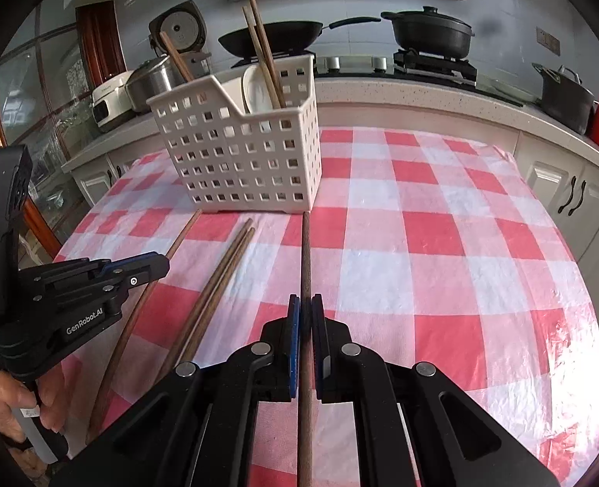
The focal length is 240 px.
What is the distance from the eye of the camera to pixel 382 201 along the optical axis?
24.1 centimetres

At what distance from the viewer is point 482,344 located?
0.12m

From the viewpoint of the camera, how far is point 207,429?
4.4 centimetres

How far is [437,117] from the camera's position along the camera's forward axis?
0.34m

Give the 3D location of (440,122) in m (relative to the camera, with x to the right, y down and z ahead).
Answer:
(0.260, -0.227, 0.348)

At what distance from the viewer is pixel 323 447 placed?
0.10 metres

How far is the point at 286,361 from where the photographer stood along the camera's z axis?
0.248 ft

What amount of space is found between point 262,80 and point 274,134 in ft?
0.29

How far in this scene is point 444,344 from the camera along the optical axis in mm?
131

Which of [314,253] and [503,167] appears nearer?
[314,253]

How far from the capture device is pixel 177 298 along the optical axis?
18.8 cm

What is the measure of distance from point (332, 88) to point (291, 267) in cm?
32.8

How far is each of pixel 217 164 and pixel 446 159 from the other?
1.037 ft

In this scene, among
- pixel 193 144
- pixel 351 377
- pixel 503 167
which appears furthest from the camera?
pixel 503 167

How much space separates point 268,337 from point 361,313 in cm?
8.9

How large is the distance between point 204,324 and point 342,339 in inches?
4.69

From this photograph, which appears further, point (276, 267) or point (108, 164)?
point (108, 164)

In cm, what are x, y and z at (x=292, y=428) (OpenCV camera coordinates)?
(-0.5, 10.8, 11.0)

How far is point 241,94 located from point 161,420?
0.26 m

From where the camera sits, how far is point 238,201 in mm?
244

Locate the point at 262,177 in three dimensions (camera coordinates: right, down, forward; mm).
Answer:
(-35, -61, 217)

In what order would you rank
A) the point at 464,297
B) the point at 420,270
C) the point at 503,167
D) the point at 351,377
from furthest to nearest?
1. the point at 503,167
2. the point at 420,270
3. the point at 464,297
4. the point at 351,377
